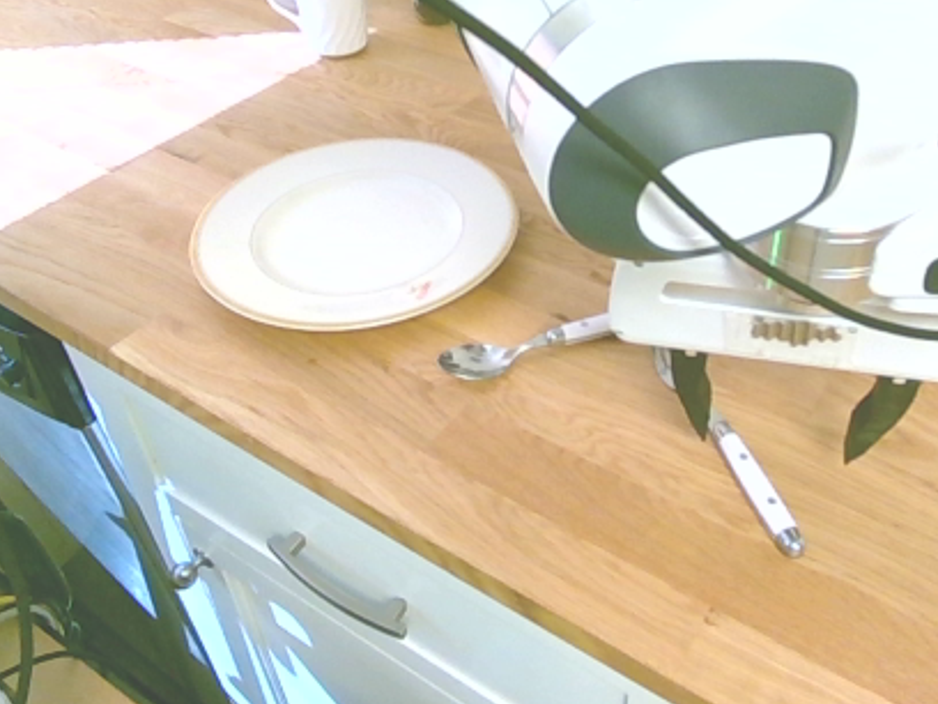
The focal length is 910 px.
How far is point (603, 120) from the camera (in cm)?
28.4
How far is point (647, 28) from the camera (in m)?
0.287
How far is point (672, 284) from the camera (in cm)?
44.6
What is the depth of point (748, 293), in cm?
43.7
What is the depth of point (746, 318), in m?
0.447
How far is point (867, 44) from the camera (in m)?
0.297
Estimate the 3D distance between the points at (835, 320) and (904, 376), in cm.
5.1
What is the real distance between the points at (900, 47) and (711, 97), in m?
0.071
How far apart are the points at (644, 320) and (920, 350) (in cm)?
13.3
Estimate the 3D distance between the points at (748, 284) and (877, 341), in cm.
6.9
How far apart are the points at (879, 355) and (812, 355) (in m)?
0.031
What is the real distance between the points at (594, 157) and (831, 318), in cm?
19.7
